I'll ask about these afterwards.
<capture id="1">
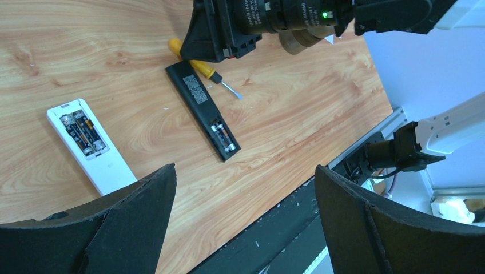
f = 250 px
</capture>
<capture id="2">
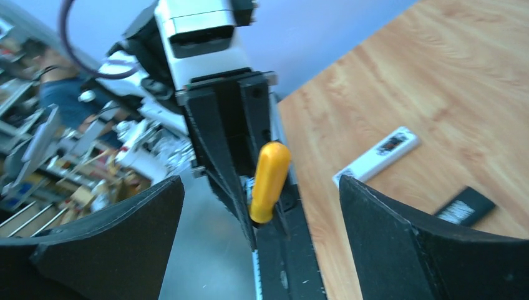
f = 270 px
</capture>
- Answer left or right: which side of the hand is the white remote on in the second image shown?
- right
